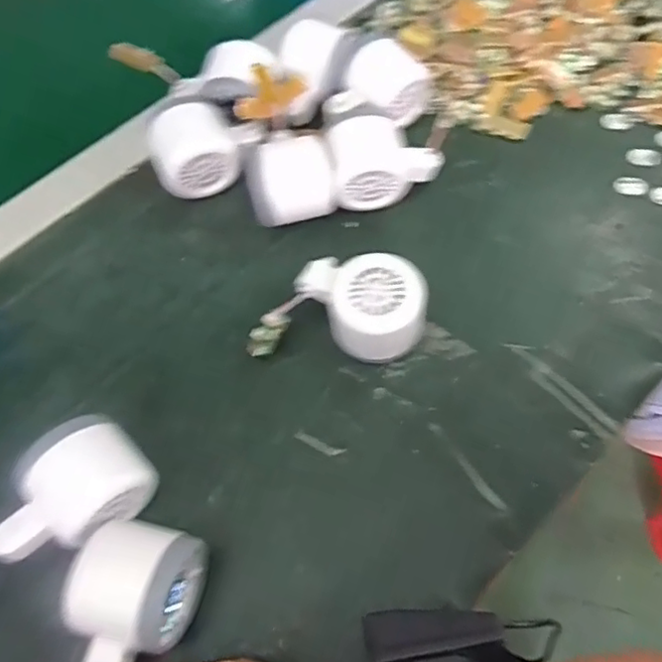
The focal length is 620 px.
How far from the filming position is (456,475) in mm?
380

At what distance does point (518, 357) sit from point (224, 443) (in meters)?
0.20

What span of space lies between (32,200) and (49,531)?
26.8 centimetres

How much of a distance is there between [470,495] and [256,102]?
1.041 ft

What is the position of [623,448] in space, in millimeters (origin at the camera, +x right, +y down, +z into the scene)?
(526, 210, 1087)

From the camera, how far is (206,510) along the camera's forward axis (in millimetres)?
379

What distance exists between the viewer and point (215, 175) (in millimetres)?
473

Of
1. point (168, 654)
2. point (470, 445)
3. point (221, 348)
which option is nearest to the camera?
point (168, 654)

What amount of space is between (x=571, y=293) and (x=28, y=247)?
40.6 centimetres

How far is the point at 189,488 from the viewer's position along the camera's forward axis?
38.5 cm

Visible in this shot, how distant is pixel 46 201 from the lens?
0.49 metres

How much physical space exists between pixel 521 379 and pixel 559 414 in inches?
1.29

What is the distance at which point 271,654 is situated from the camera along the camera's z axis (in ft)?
1.11

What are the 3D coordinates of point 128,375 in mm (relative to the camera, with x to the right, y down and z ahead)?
(-139, 31, 431)

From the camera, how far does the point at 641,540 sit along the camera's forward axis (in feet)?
3.52

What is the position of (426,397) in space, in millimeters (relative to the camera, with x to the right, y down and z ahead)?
(63, 44, 407)

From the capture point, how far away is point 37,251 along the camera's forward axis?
477 millimetres

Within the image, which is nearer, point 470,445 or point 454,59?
point 470,445

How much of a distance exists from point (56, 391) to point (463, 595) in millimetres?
295

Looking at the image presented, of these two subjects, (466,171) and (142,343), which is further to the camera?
(466,171)

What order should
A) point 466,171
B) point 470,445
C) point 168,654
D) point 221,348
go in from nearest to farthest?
point 168,654, point 470,445, point 221,348, point 466,171

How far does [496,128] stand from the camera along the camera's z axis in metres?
0.50

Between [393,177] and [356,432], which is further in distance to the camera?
[393,177]
